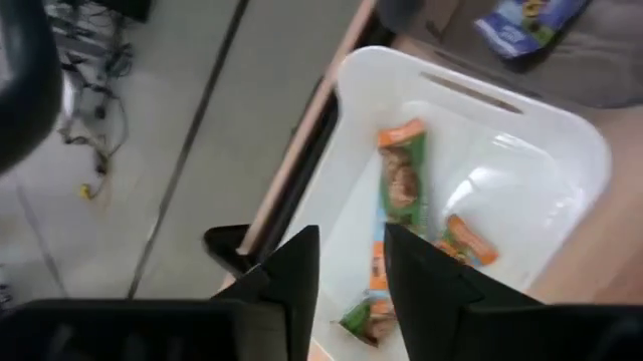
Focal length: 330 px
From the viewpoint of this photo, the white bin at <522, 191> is 0.7 ft away.
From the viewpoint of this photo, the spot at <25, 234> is 11.4 ft away.
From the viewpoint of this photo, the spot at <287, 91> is 4.8 ft away.
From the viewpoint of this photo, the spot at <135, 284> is 7.6 ft away.
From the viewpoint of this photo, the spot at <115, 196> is 8.2 ft away.
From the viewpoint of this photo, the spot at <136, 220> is 7.6 ft away.
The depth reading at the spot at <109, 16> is 7.7 ft.
